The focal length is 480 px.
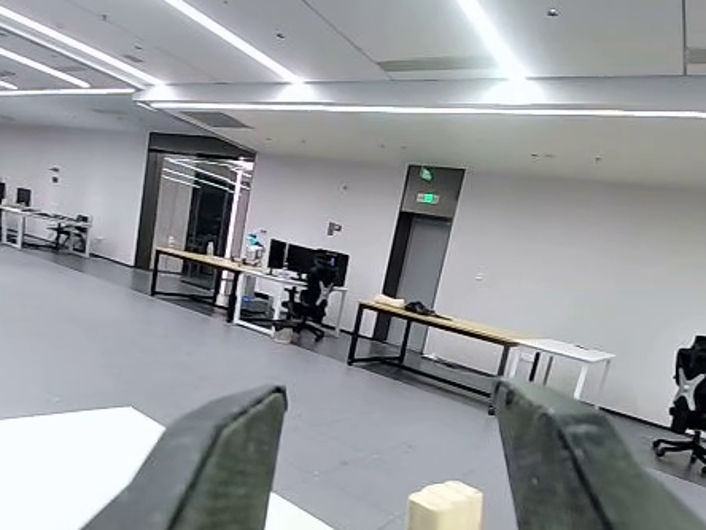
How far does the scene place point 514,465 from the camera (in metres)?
0.079

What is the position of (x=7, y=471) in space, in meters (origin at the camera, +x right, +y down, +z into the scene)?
(-0.376, 0.226, 0.537)

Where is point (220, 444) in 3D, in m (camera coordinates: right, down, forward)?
(-0.020, 0.027, 0.071)

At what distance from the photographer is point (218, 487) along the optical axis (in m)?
0.067

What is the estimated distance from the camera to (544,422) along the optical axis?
0.224 ft

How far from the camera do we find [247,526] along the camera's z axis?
75 mm

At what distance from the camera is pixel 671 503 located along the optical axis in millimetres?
53

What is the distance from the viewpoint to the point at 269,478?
8.6cm

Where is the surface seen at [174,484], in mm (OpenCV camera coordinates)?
(-24, 29, 64)

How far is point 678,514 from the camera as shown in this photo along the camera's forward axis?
52 mm

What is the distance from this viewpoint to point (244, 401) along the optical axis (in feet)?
0.278

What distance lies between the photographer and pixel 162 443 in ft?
0.243
